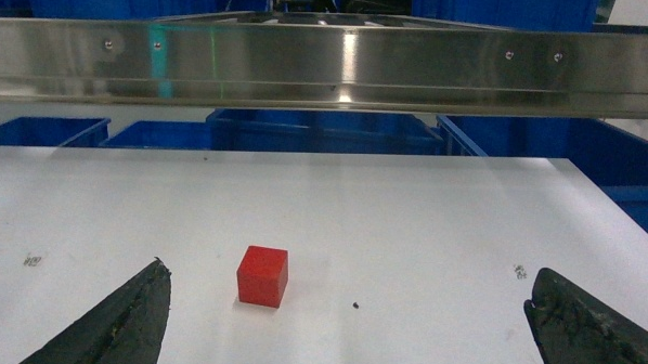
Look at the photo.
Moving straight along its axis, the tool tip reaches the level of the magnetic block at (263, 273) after 0.189 meters.
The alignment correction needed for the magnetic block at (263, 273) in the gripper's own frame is 0.049 meters left and 0.169 meters down.
